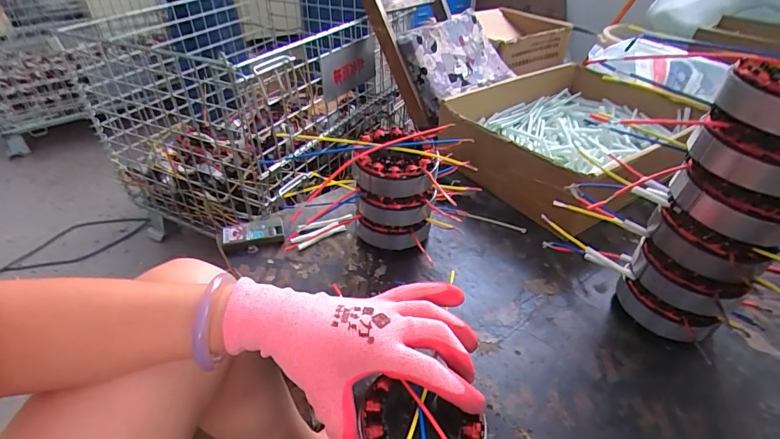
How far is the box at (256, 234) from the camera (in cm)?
47.4
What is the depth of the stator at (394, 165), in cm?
42.9
